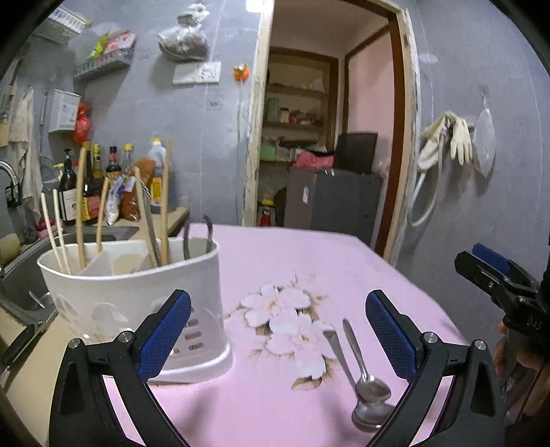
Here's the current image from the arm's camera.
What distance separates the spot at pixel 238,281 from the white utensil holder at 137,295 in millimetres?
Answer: 221 mm
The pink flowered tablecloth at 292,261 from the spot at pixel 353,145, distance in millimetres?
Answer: 1281 mm
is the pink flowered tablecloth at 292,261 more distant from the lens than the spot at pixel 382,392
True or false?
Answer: true
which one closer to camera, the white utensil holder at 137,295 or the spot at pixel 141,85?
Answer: the white utensil holder at 137,295
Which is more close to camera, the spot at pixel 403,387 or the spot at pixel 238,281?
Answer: the spot at pixel 403,387
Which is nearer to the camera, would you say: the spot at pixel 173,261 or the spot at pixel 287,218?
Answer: the spot at pixel 173,261
